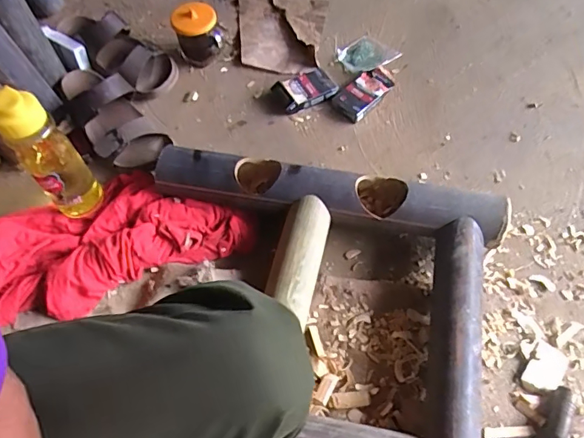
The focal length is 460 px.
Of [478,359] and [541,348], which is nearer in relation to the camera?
[478,359]

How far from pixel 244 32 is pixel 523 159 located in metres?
0.550

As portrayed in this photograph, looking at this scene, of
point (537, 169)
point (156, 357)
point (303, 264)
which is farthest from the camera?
point (537, 169)

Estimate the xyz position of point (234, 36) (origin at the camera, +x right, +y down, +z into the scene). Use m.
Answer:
(-0.109, -0.350, 0.889)

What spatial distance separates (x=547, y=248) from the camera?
681mm

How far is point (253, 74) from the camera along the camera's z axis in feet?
2.789

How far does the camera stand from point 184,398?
0.294 m

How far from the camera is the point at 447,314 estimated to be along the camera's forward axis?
1.846 ft

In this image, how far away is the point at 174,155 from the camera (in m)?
0.682

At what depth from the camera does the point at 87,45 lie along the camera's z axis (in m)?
0.802

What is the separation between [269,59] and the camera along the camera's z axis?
34.02 inches

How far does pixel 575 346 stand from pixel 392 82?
506mm

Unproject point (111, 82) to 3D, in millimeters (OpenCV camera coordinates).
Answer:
(-273, -207, 709)

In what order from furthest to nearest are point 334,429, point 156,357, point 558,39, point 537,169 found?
point 558,39 > point 537,169 > point 334,429 > point 156,357

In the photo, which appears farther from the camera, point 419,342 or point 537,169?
point 537,169

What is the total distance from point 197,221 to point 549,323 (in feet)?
1.668

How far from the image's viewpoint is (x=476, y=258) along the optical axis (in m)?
0.595

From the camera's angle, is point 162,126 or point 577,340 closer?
point 577,340

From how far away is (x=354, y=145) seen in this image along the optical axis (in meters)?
0.778

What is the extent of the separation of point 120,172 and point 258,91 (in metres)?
0.275

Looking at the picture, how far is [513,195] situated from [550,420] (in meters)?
0.331

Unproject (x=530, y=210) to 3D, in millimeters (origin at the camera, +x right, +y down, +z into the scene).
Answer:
(369, -13, 714)

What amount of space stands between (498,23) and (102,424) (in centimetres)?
95.2
